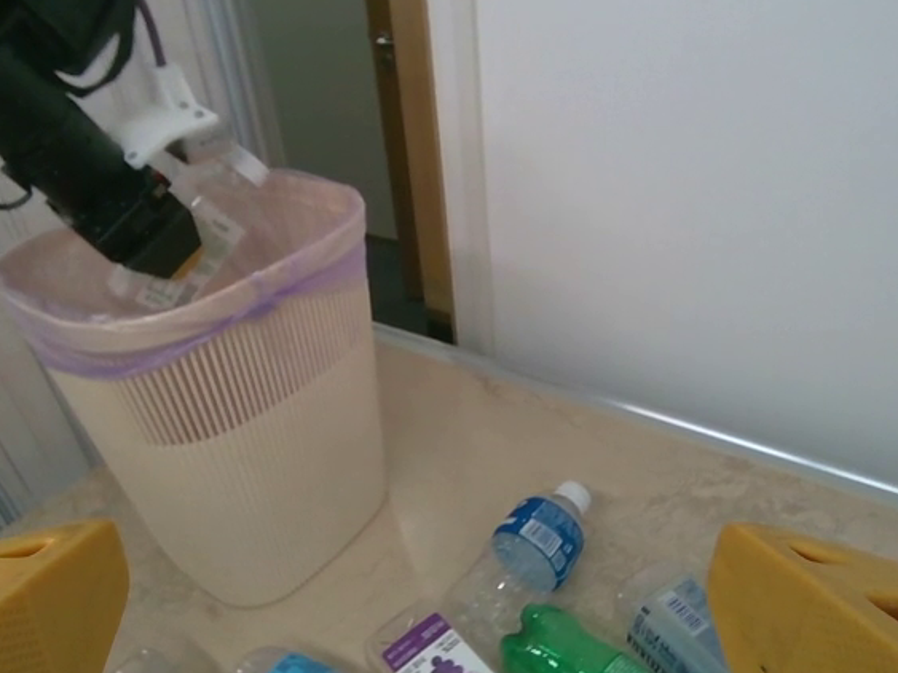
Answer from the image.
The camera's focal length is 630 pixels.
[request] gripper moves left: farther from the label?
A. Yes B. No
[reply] A. Yes
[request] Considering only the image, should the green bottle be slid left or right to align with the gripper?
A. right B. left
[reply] B. left
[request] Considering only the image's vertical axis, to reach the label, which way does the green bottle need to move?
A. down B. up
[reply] B. up
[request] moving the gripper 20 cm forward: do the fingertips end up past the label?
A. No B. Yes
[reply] A. No
